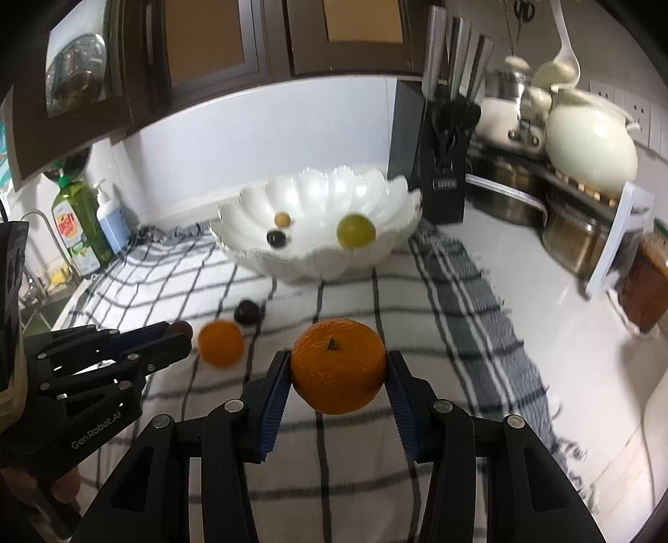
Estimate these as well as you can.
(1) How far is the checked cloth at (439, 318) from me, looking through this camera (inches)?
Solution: 9.5
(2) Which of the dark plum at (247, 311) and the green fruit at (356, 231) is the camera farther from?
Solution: green fruit
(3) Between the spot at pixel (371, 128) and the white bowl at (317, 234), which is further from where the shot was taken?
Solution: spot at pixel (371, 128)
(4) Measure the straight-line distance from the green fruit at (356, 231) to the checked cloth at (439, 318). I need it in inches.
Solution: 5.4
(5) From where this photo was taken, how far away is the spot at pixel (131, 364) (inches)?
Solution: 3.9
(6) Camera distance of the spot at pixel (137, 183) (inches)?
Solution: 15.9
